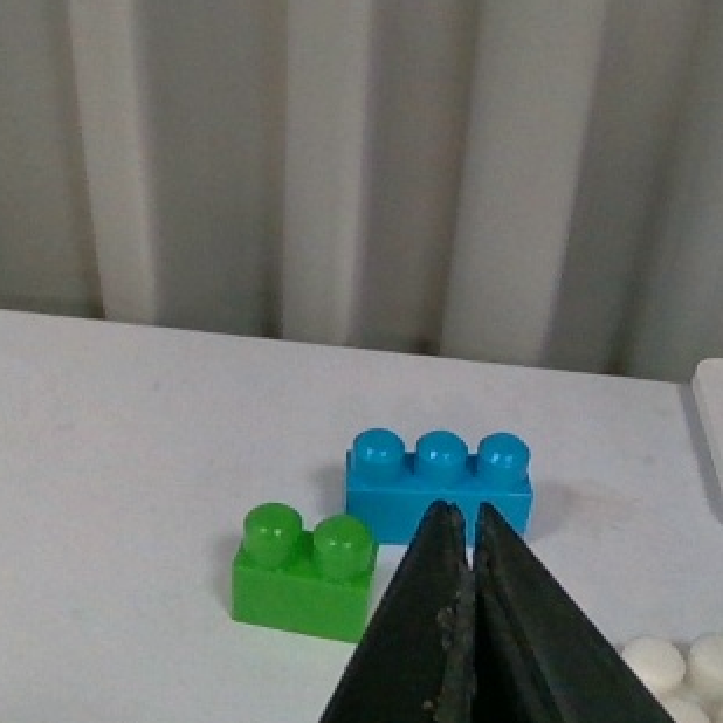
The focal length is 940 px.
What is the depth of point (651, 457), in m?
0.575
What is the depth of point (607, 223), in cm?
66.1
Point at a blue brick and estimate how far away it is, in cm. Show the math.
Position in the image: (391, 480)
Edges: (347, 486), (529, 486)
Apparent size = 529 - 347 = 182 px
Real size: about 9.3 cm
Distance from the camera = focal length * real size / apparent size = 940 * 9.3 / 182 = 48.0 cm
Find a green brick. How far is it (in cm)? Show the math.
Position in the image: (298, 590)
Edges: (234, 558), (370, 583)
Apparent size = sqrt((370 - 234)^2 + (583 - 558)^2) = 138 px
Real size: about 6.3 cm
Distance from the camera = focal length * real size / apparent size = 940 * 6.3 / 138 = 42.9 cm
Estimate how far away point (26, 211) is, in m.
0.717
